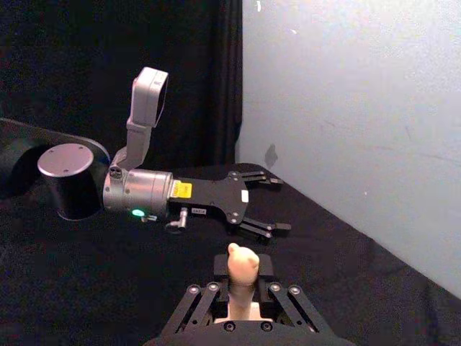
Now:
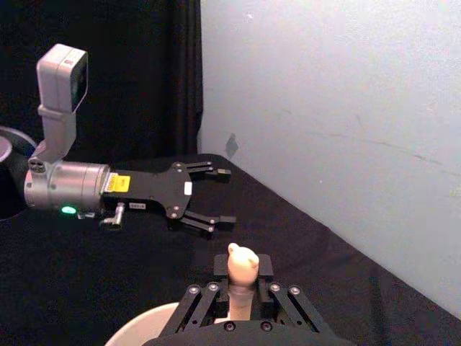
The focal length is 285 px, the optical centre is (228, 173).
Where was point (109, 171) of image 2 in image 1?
[172, 178]
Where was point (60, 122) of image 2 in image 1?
[142, 135]
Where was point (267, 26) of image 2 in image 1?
[311, 41]
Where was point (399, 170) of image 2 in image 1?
[451, 183]
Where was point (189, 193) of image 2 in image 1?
[246, 201]
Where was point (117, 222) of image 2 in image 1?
[183, 225]
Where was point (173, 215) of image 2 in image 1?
[233, 220]
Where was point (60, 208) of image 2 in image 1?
[131, 211]
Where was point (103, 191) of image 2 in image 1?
[169, 196]
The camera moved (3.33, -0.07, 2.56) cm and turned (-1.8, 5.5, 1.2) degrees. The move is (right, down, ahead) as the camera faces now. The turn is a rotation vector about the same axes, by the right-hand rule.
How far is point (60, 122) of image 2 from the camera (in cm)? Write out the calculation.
In image 1: (142, 135)
Lens distortion: small
Without the rotation = (142, 135) rotated by (1.8, -5.5, -1.2) degrees = (110, 127)
Disparity in x = 110 - 60 = 50 px
Pixels from centre = 110 - 228 = -118 px
Depth = (focal length * move right - pixels from centre * move ahead) / disparity = (285 * 3.33 - (-118) * 2.56) / 50 = (949.05 - (-302.08)) / 50 = 1251.13 / 50 = 25.0 cm
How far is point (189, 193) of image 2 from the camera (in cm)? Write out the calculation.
In image 1: (246, 201)
Lens distortion: small
Without the rotation = (246, 201) rotated by (1.8, -5.5, -1.2) degrees = (219, 192)
Disparity in x = 219 - 189 = 30 px
Pixels from centre = 219 - 228 = -9 px
Depth = (focal length * move right - pixels from centre * move ahead) / disparity = (285 * 3.33 - (-9) * 2.56) / 30 = (949.05 - (-23.04)) / 30 = 972.09 / 30 = 32.4 cm
